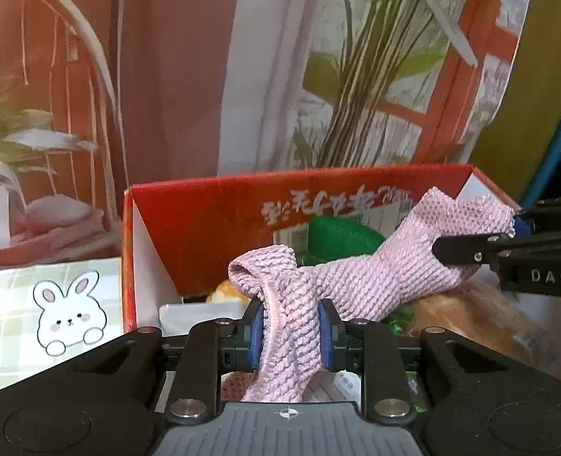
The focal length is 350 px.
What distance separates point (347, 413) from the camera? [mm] approximately 60 mm
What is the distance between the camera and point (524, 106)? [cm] approximately 45.5 cm
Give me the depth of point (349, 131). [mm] approximately 428 mm
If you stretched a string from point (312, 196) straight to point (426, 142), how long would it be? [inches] approximately 11.6 in
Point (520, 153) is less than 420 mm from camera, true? no
